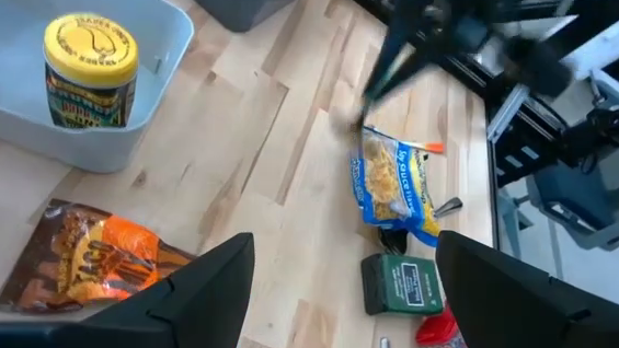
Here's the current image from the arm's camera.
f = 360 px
State whether the fingertips appear to the right or left of the yellow-lidded jar in the image.

right

gripper needs to avoid the light grey bin at (10, 10) — move left or right?

right

